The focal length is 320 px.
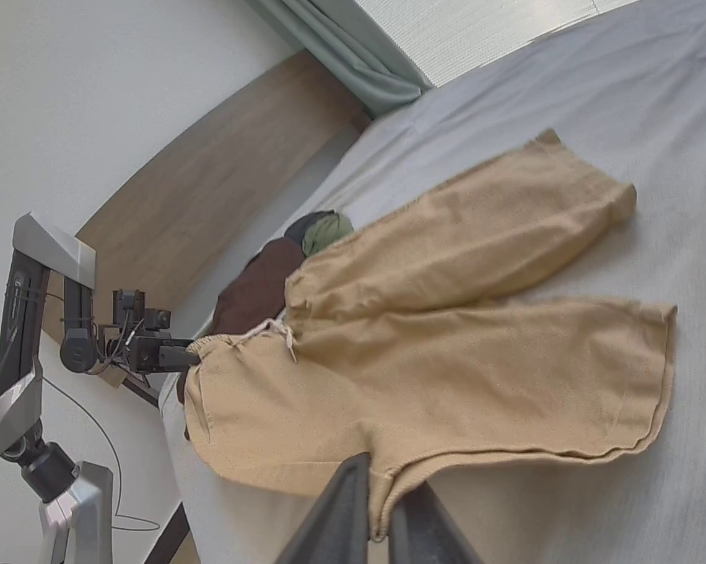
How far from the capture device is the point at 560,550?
106 mm

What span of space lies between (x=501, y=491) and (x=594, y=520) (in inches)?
2.13

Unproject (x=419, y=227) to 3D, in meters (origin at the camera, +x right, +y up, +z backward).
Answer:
(0.084, 0.070, -0.398)

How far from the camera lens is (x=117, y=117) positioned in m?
0.893

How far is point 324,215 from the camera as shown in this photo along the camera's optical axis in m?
0.685

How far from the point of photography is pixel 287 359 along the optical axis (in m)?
0.366

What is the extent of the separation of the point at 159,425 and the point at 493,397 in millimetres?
1133

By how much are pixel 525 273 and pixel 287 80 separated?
135.5 cm

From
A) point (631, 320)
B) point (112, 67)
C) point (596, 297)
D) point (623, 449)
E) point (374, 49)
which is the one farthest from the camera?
point (374, 49)

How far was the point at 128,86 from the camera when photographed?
2.970 ft

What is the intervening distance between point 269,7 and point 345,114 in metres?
0.570

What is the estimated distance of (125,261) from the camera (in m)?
0.880

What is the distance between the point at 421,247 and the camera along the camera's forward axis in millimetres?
371

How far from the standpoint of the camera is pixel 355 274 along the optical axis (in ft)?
1.398

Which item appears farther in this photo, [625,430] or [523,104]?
[523,104]

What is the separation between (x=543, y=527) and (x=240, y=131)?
4.289 ft

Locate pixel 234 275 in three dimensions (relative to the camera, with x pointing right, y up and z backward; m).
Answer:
(-0.406, 0.023, -1.069)

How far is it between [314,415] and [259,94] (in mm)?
1273

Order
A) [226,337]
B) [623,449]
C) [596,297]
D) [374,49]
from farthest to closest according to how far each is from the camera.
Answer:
[374,49] → [226,337] → [596,297] → [623,449]

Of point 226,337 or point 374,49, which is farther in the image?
point 374,49

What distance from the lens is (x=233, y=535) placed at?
266mm

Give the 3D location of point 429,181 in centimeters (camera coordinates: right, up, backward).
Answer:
(12.7, 16.9, -51.6)
